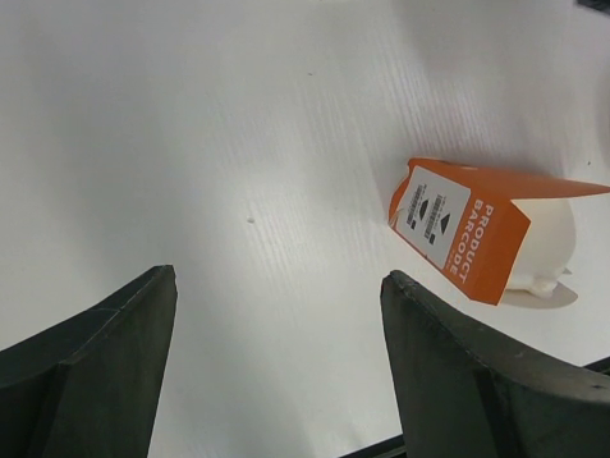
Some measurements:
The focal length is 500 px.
Checking the point at x=444, y=307 against the point at x=170, y=41, the farther from the camera turns out to be the point at x=170, y=41.
Measured from the camera, the farther of the point at x=371, y=293 and the point at x=95, y=358 is the point at x=371, y=293.
From the look of it, the point at x=517, y=331 is 0.42 m from the camera.
Of the point at x=371, y=442 and the point at x=554, y=282, nearest the camera position is the point at x=554, y=282.
A string stretched from the point at x=371, y=442 to the point at x=554, y=282 would measure 0.21 m.
